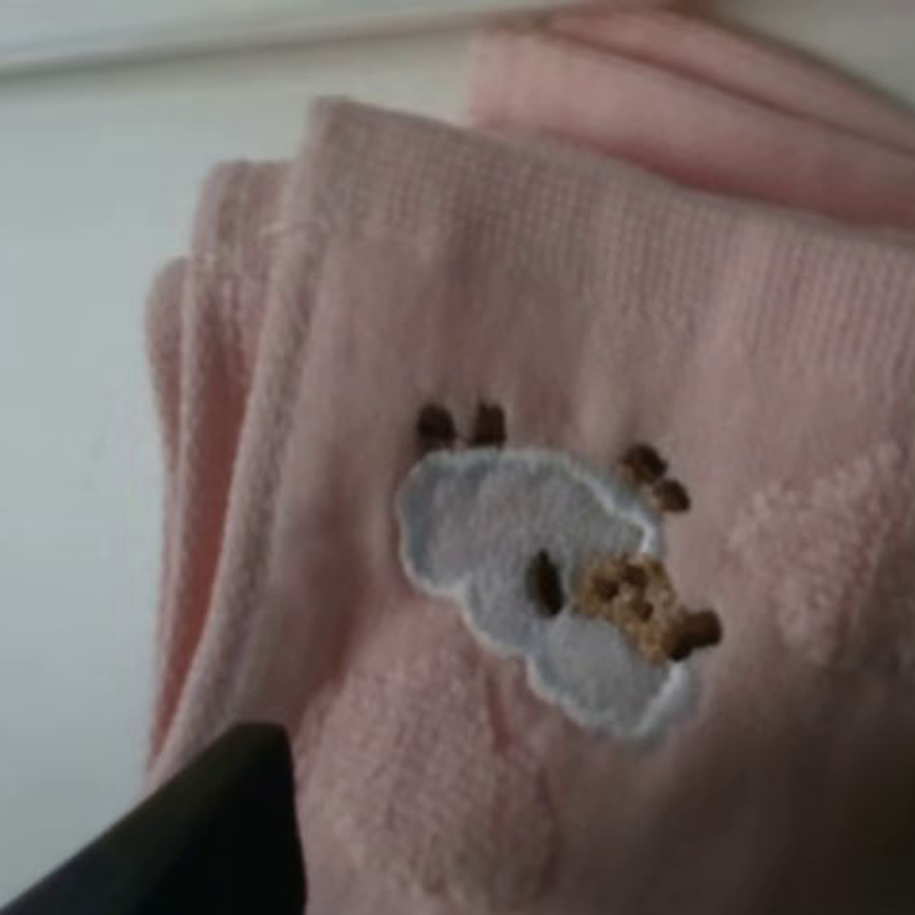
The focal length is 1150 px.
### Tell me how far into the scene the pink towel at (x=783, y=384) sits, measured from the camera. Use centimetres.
12.2 centimetres

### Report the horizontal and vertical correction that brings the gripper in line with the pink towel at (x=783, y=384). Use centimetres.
right: 1.6 centimetres and up: 3.6 centimetres

